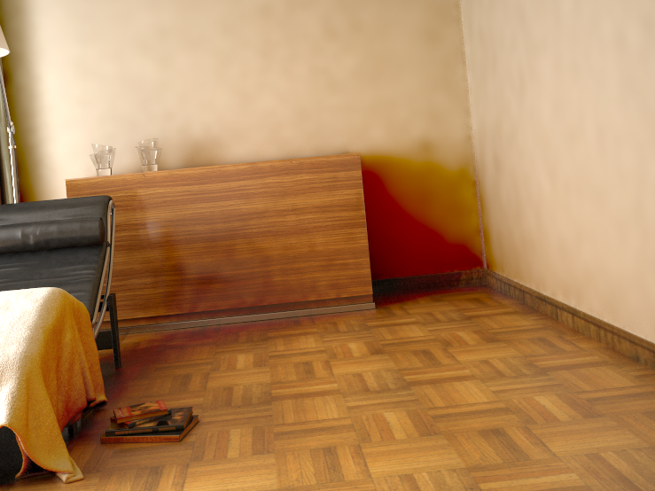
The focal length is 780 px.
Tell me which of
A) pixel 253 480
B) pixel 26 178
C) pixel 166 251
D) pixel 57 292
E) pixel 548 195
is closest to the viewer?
pixel 253 480

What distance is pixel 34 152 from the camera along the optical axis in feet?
15.5

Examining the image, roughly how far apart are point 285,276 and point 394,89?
139 centimetres

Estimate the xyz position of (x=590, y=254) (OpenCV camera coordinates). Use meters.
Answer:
(1.13, 0.03, 3.43)

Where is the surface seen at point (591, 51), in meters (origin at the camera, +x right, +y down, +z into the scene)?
(1.07, -0.78, 3.14)

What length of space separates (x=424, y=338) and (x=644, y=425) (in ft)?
4.63

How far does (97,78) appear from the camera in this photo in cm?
471

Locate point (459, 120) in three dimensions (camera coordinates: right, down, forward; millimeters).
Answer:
(838, -788, 4942)

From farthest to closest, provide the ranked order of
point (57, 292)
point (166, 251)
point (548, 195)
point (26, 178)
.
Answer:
point (26, 178)
point (166, 251)
point (548, 195)
point (57, 292)

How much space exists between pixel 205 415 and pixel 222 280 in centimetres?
163

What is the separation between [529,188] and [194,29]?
224cm

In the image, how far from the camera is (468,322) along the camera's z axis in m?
4.03

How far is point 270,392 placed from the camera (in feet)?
10.2

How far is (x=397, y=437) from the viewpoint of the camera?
2.53 m

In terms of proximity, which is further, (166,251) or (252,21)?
(252,21)

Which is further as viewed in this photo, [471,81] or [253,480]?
[471,81]

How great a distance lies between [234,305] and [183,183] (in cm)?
74

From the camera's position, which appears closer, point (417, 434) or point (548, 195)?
point (417, 434)

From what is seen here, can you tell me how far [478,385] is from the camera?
2.98 meters

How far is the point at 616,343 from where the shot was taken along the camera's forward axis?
10.8 ft

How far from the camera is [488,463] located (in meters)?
2.28

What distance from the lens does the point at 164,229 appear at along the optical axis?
4412 mm

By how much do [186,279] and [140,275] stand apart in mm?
259
